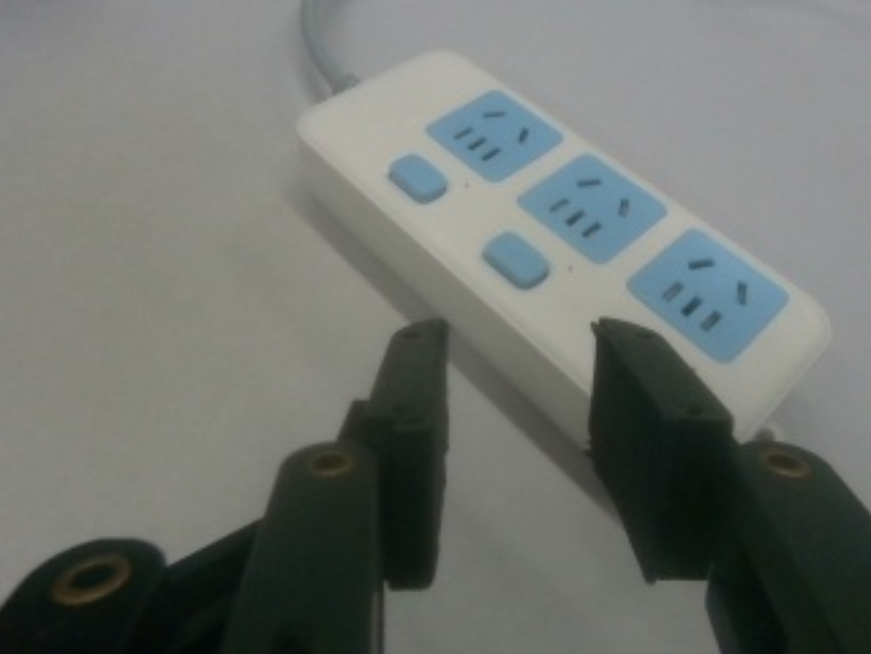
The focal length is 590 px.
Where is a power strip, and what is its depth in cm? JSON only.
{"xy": [537, 241], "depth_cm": 16.9}
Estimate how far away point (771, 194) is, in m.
0.228
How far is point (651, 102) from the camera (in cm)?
25.4
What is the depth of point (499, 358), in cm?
17.1
